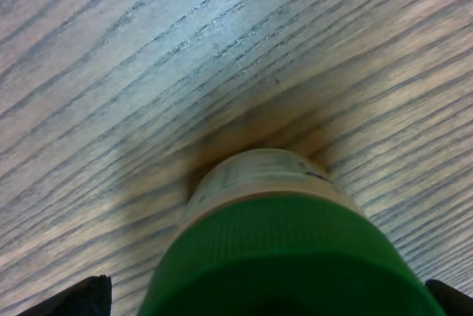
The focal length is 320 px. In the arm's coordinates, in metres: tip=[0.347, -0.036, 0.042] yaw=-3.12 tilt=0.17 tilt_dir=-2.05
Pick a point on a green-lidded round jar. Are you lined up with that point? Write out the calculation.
Green-lidded round jar: at (283, 281)
Spot straight below the gripper: (257, 226)
Offset right in the picture ≈ 0.001 m
Offset up in the picture ≈ 0.026 m, after correcting for the viewing angle (in raw pixels, the point is below the landing spot)
Picture right, in the arm's axes = (cos(yaw), sin(yaw)) = (cos(-3.12), sin(-3.12)) = (-1.000, -0.022)
Picture up, in the arm's axes = (-sin(yaw), cos(yaw)) = (0.022, -1.000)
Move = offset right * picture right + offset up * picture up = 0.001 * (-1.000, -0.022) + 0.026 * (0.022, -1.000) = (0.000, -0.026) m
Goal = tip + move = (0.347, -0.036) + (0.000, -0.026) = (0.347, -0.062) m
Length of the move = sqrt(0.000^2 + (-0.026)^2) = 0.026 m
Lined up (within 0.02 m)? 0.026 >= 0.02, so no
